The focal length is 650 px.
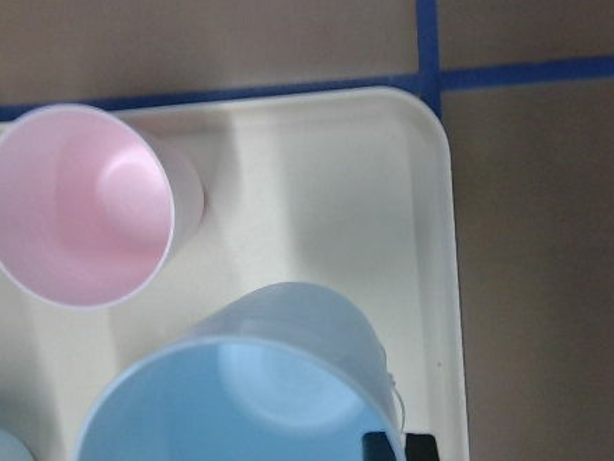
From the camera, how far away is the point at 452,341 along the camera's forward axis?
329 mm

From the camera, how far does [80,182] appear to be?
0.315 meters

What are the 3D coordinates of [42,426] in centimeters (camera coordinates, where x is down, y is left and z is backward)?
(10.5, 14.1, -35.6)

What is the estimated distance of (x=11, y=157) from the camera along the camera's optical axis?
0.867ft

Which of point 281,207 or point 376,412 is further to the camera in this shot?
point 281,207

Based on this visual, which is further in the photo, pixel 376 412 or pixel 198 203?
pixel 198 203

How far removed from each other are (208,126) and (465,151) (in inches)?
5.09

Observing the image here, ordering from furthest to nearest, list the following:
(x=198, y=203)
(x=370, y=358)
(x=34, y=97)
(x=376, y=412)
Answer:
(x=34, y=97) → (x=198, y=203) → (x=370, y=358) → (x=376, y=412)

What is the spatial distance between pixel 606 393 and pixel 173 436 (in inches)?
9.42

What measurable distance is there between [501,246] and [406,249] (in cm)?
4.9

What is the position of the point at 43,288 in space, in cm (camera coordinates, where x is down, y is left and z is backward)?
(2.3, 10.4, -26.6)

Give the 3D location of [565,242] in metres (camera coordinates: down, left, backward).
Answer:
(0.006, -0.131, -0.320)

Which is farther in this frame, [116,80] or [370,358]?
[116,80]

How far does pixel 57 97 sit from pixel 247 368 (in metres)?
0.195

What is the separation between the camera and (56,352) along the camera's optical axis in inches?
13.81

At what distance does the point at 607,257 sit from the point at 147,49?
0.254m

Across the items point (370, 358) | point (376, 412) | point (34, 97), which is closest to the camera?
point (376, 412)

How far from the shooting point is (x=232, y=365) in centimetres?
21.9

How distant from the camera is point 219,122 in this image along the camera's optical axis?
0.329m

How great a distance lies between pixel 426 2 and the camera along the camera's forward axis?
1.030 feet

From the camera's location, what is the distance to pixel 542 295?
32.4cm

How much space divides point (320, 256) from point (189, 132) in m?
0.091

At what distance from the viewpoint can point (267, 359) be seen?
0.222m
